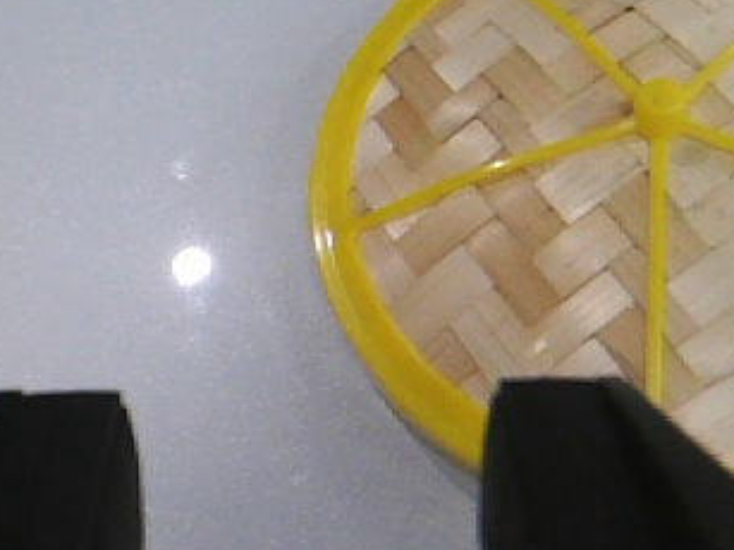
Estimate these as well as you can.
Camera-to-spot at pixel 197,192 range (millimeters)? About 418 mm.
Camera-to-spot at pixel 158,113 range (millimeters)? About 436 mm.
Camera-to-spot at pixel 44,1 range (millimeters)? About 472 mm.
